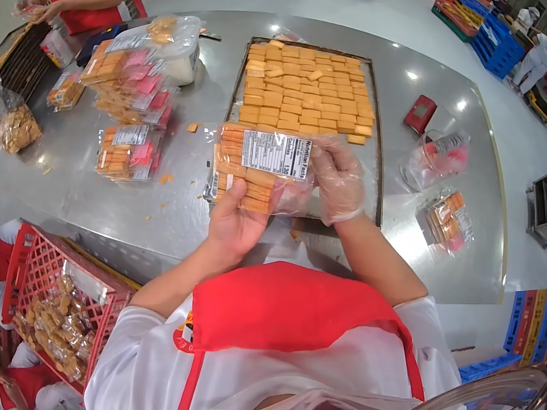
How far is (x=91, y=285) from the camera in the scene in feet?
2.72

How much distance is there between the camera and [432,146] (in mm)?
448

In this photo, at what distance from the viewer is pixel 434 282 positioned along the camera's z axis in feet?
1.53

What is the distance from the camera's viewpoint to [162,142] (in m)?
0.47

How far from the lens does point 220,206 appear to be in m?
0.31

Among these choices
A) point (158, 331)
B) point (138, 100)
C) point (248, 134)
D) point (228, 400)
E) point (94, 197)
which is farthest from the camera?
point (94, 197)

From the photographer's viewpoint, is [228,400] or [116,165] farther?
[116,165]

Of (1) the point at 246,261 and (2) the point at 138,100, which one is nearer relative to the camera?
(2) the point at 138,100

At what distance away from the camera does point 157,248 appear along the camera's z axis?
1.436 ft

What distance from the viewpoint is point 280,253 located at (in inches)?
17.77

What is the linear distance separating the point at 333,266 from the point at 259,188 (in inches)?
9.29

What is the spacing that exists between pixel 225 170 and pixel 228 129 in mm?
51

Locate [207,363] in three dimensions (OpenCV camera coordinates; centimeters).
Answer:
(-5.5, 14.2, 18.2)

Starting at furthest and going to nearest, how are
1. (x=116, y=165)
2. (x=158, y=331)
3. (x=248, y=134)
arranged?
(x=116, y=165) → (x=248, y=134) → (x=158, y=331)

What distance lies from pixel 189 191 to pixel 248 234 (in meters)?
0.21

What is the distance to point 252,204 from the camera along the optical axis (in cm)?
31.3

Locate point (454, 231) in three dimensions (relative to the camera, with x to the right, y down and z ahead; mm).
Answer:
(396, 55, 428)

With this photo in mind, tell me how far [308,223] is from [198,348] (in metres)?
0.32

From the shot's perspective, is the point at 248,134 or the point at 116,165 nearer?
the point at 248,134

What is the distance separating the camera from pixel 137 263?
123.6 cm

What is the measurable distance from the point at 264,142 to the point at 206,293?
7.41 inches

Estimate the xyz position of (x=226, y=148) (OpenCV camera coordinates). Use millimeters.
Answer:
(-58, -69, 294)

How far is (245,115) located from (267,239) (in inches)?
9.51
